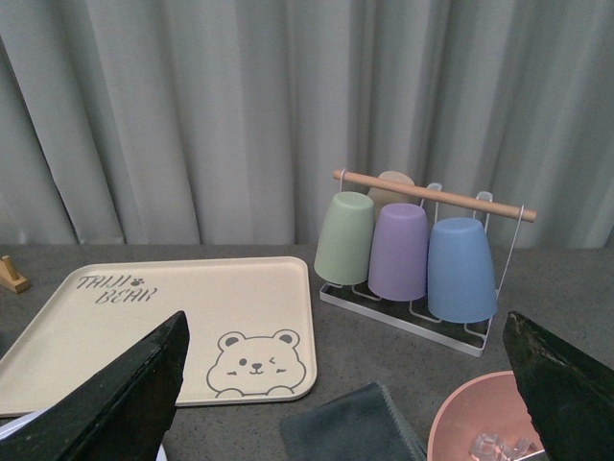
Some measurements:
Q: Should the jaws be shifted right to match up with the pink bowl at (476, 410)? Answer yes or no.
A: Yes
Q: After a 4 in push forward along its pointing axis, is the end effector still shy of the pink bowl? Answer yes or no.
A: Yes
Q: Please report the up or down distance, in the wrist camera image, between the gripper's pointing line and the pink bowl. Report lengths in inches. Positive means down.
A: +9.0
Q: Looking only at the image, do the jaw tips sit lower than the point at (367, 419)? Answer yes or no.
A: No
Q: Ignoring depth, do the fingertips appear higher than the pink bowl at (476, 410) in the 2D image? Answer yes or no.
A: Yes
